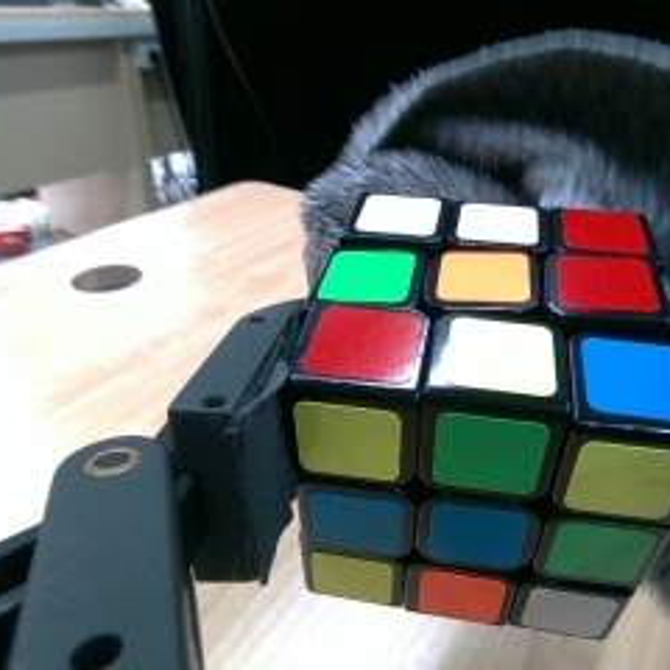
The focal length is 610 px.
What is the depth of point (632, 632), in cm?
22.9
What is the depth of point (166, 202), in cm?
194.9
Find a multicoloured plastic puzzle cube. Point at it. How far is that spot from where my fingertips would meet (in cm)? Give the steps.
Where the fingertips would meet: at (474, 345), depth ≈ 11.2 cm
Multicoloured plastic puzzle cube: at (498, 408), depth ≈ 7.9 cm
Forward = object depth − fingertip depth = 7.9 − 11.2 = -3.3 cm
Right of the fingertips ≈ 0.0 cm
Down from the fingertips ≈ 0.8 cm
Total distance = √(forward² + right² + down²) = √((-3.3)² + 0.0² + 0.8²) = 3.4 cm
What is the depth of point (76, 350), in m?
0.37
